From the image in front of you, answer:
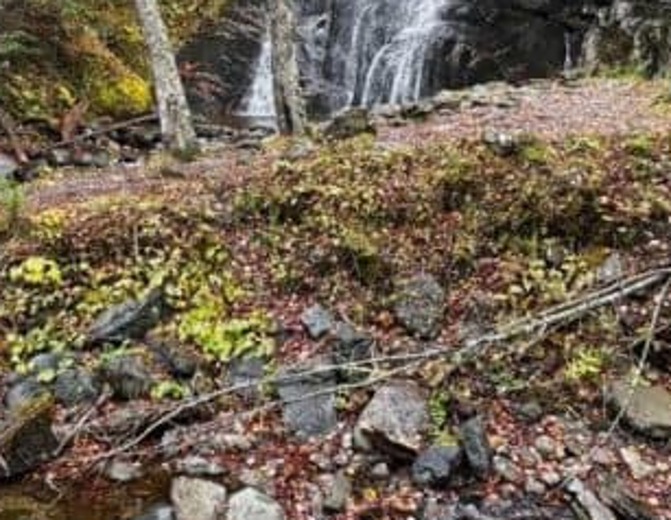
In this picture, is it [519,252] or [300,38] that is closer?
[519,252]

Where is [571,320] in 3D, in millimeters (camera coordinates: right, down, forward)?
(2019, 521, 5877)

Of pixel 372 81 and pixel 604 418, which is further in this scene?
pixel 372 81

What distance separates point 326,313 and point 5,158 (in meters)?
8.90

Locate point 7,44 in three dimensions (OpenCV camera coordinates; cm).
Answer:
(-646, -422, 1313)

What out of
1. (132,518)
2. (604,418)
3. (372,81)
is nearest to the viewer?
(132,518)

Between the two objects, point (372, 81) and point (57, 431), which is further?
point (372, 81)

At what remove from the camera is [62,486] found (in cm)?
489

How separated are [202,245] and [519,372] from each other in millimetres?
3334

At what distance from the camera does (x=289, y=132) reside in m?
9.99

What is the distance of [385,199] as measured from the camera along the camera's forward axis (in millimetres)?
6918

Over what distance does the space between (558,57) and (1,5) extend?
1332 centimetres

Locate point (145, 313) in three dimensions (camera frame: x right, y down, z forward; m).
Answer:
(-1.81, 0.51, 6.35)

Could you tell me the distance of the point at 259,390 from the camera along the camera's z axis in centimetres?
567

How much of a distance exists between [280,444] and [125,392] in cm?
147

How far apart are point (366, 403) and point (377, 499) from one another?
2.93ft

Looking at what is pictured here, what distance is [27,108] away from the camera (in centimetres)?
1404

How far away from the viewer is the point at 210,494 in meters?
4.69

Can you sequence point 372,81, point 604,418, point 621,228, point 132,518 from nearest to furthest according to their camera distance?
point 132,518
point 604,418
point 621,228
point 372,81

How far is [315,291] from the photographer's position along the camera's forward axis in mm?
6657

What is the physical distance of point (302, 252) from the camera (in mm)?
6866

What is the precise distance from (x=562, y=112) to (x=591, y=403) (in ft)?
18.4

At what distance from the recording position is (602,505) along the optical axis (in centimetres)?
473
